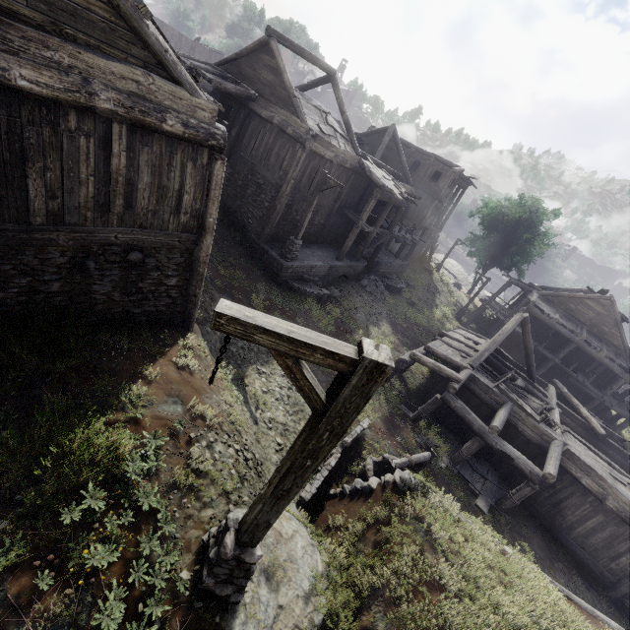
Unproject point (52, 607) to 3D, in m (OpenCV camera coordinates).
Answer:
(-3.23, 3.61, 3.88)

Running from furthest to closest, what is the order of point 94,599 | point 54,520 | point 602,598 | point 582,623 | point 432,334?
point 432,334 → point 602,598 → point 582,623 → point 54,520 → point 94,599

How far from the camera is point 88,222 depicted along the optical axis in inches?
243

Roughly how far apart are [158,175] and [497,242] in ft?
134

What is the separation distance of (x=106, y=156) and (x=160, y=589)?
7.07 meters

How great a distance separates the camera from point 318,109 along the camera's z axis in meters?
16.7

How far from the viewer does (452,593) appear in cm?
570

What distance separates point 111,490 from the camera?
513 cm

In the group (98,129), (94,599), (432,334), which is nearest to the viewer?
(94,599)

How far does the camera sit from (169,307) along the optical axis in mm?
8734

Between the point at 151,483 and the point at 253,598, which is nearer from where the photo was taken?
the point at 253,598

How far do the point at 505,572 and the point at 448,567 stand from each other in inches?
68.6

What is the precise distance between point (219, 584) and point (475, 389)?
14.1 metres

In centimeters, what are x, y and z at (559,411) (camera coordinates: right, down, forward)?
(1342, 532, 1728)

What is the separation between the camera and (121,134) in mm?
5617

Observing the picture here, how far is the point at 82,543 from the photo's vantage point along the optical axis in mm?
4391

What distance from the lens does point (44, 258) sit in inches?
239

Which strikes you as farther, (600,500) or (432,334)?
(432,334)

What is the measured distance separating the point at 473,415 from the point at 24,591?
46.5ft

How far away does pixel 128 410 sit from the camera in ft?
20.6

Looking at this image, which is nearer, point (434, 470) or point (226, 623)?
point (226, 623)

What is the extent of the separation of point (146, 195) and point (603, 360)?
33274 mm

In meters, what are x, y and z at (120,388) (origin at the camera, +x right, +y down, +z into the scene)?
(-4.08, 1.54, 6.61)
